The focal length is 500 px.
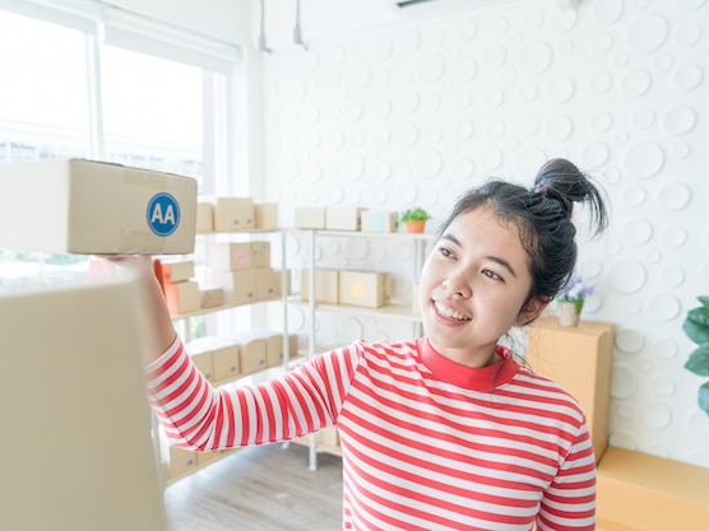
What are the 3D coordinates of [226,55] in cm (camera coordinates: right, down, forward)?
(-80, -132, 313)

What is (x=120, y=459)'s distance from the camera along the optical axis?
25 centimetres

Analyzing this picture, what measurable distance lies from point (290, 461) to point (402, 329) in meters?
1.03

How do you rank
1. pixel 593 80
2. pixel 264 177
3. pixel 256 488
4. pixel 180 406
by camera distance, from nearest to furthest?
pixel 180 406, pixel 593 80, pixel 256 488, pixel 264 177

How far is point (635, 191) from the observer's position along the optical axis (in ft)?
7.20

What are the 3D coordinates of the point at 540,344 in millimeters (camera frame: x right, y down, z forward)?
(783, 334, 2123)

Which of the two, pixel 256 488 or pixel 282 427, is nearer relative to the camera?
pixel 282 427

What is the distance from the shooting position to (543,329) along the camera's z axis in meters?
2.17

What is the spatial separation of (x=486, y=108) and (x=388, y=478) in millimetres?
2141

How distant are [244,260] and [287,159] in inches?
31.7

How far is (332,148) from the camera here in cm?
306

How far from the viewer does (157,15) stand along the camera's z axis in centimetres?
265

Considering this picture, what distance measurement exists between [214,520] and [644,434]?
2.02 m

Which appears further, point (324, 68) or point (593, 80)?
point (324, 68)

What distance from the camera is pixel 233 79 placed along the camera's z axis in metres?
3.27

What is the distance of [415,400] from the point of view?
85cm

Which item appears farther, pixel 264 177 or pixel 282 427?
pixel 264 177

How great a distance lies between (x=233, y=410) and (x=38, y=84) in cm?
228

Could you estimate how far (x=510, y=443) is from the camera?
78 cm

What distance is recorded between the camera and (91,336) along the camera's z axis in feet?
0.79

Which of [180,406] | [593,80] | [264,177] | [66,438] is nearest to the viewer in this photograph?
[66,438]

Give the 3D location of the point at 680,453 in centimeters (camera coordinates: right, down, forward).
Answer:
(141, 82, 218)

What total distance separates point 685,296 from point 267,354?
2146 millimetres
